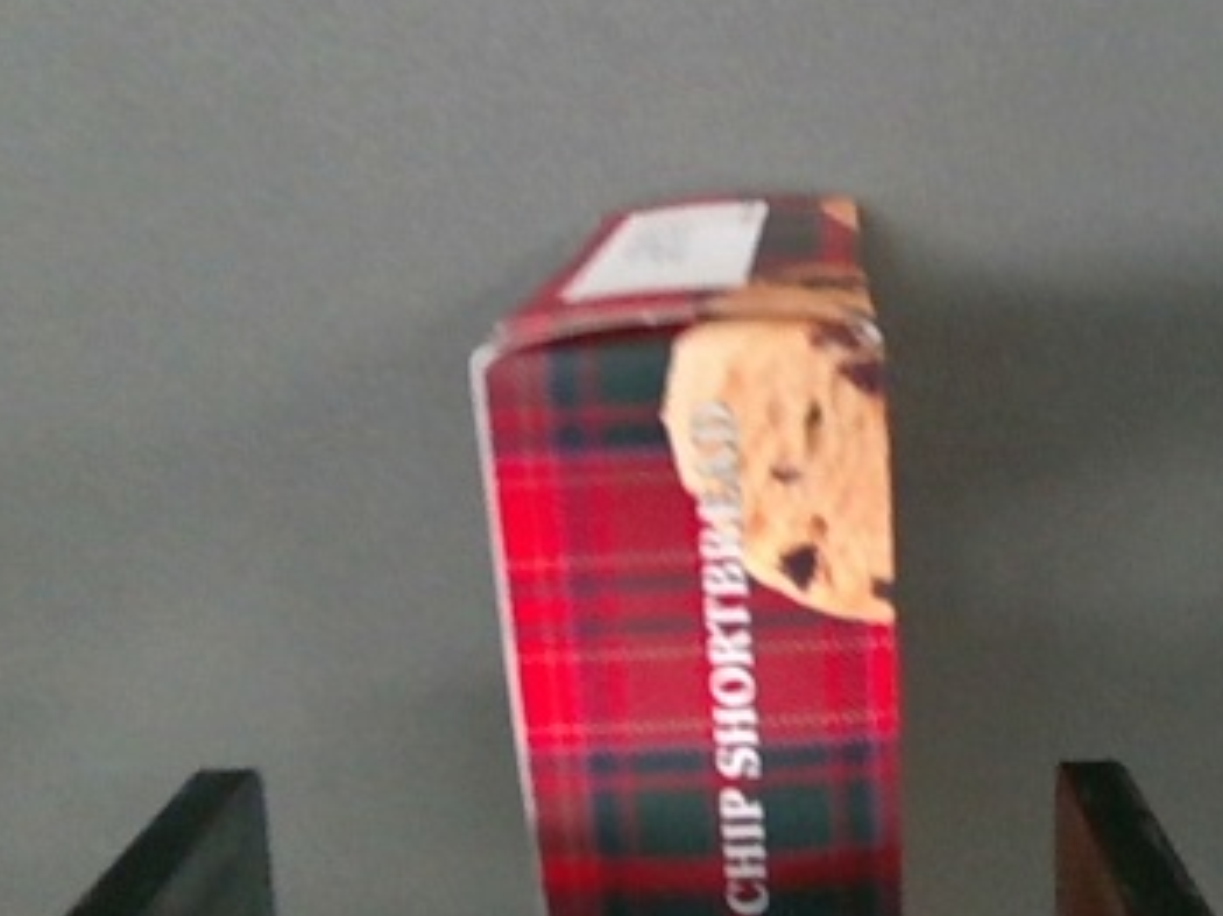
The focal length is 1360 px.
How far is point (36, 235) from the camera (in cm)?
21.1
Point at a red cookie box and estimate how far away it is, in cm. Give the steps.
Location: (711, 669)
Edge pixels: (510, 693), (901, 671)
Span in the image = sqrt((901 - 510)^2 + (693 - 671)^2) = 392 px
Actual span ≈ 3.8 cm
Distance = focal length * actual span / span in the image = 1360 * 3.8 / 392 = 13.2 cm
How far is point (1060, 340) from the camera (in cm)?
21.1
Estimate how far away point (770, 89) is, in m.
0.204
